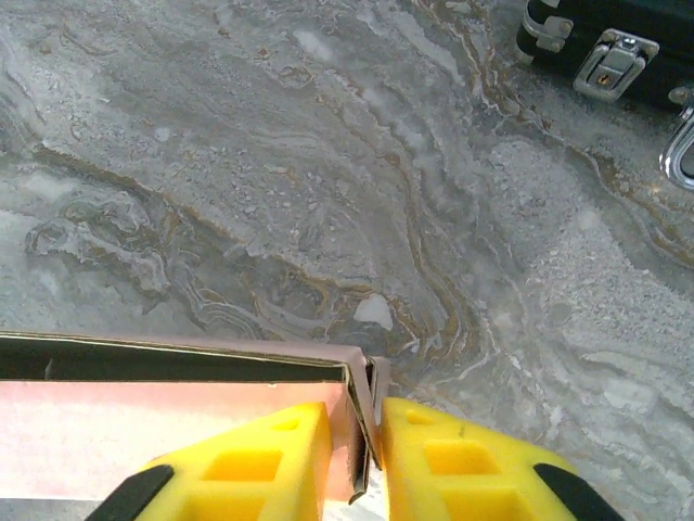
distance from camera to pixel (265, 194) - 26 centimeters
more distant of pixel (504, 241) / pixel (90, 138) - pixel (90, 138)
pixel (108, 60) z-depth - 29 centimeters
